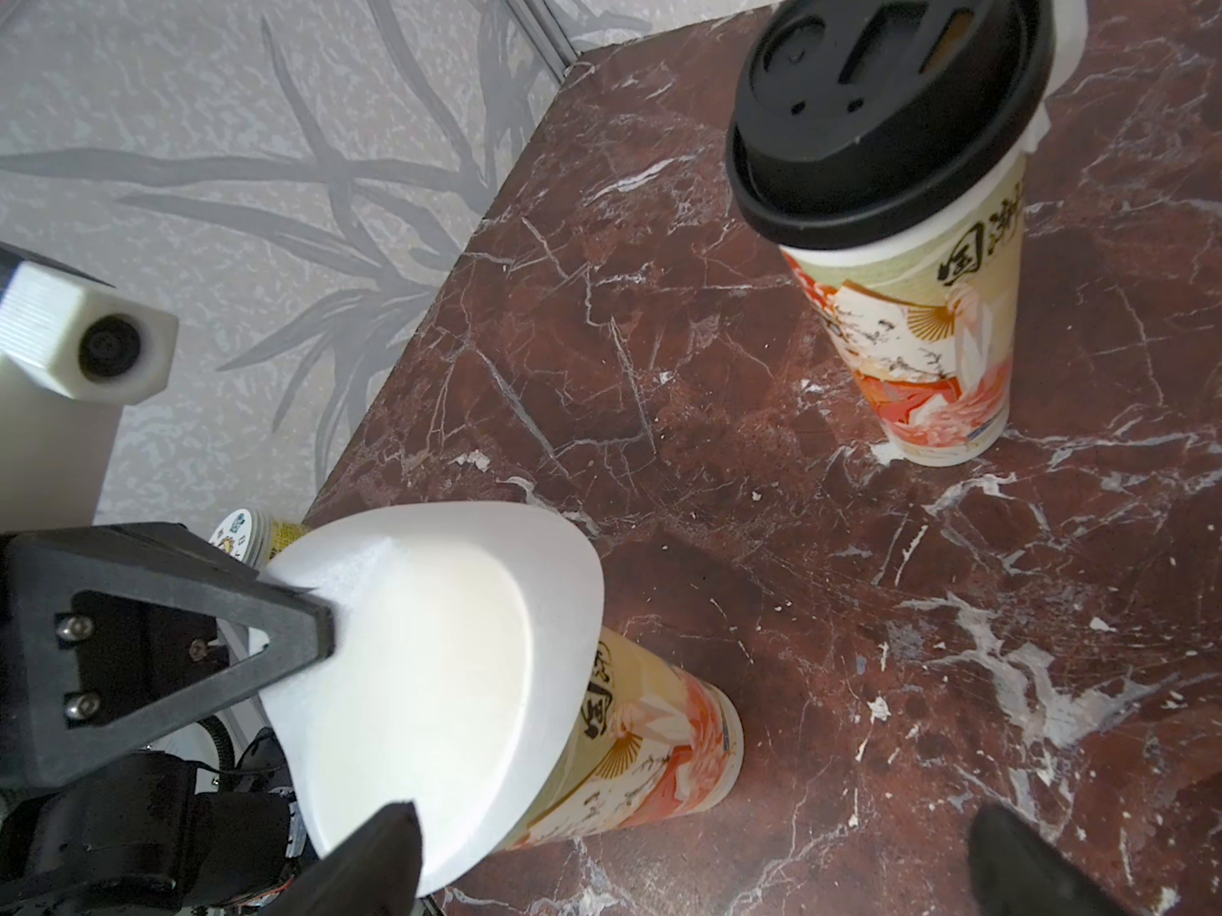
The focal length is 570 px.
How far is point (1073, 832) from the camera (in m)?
0.213
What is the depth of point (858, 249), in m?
0.161
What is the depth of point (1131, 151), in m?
0.299
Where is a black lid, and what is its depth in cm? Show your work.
Location: (889, 99)
Opposite edges: (731, 124), (1026, 124)
Span in pixels = 1026 − 731 = 295 px
Real span ≈ 7.7 cm
Distance = focal length × real span ÷ span in pixels = 570 × 7.7 ÷ 295 = 14.9 cm
